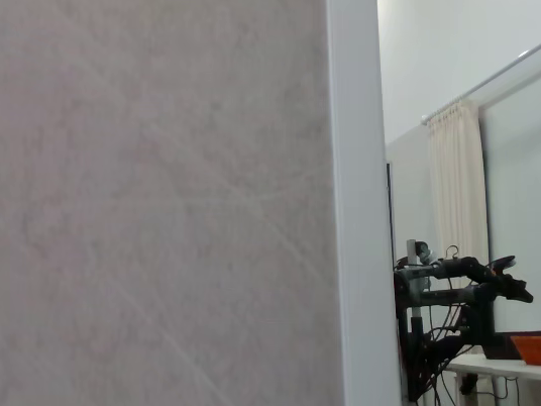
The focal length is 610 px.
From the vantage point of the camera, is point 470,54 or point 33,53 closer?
point 33,53

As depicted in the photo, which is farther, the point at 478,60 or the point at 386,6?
the point at 386,6

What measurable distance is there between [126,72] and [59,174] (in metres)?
0.12

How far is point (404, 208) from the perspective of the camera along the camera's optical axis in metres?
5.57

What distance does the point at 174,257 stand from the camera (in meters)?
0.59

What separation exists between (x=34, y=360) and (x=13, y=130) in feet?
0.71

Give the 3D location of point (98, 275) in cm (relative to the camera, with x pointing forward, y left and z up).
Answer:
(57.8, 16.2, -6.8)

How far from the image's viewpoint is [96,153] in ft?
1.96

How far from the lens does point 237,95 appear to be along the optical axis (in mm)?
606

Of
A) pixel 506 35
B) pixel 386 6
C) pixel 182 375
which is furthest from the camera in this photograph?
pixel 386 6

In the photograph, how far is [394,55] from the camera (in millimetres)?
6256

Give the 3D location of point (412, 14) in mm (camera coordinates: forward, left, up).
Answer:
(5924, -1364, 1811)

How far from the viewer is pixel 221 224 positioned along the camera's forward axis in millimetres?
596

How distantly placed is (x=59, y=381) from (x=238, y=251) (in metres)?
0.20

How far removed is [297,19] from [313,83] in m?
0.07

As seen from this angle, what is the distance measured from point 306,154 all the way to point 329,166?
26 mm

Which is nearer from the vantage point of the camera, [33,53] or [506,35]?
[33,53]

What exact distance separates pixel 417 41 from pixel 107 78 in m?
5.51

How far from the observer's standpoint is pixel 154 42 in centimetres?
60.5

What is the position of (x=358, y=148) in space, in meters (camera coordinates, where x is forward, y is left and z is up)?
(0.614, -0.089, 0.054)

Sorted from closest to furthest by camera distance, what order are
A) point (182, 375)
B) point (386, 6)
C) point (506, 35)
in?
point (182, 375), point (506, 35), point (386, 6)

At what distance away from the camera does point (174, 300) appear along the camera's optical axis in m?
0.58

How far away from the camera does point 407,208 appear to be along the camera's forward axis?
5493 mm
